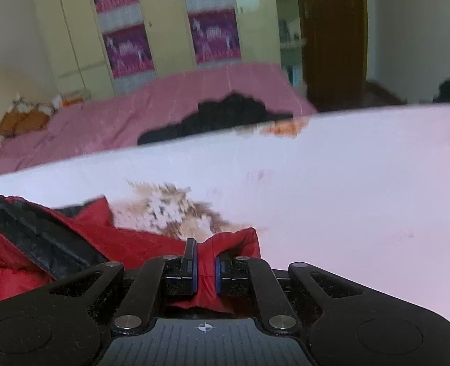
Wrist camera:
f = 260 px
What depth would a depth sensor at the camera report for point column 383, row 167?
0.32 m.
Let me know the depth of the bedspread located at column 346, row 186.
0.31 m.
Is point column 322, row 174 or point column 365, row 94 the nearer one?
Point column 322, row 174.
